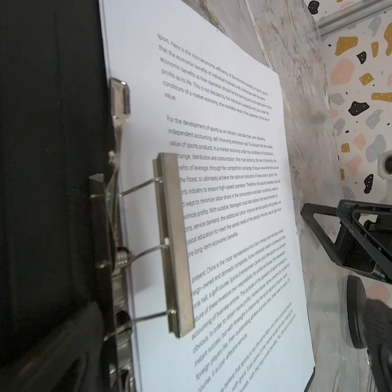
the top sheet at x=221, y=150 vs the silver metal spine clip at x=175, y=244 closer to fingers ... the silver metal spine clip
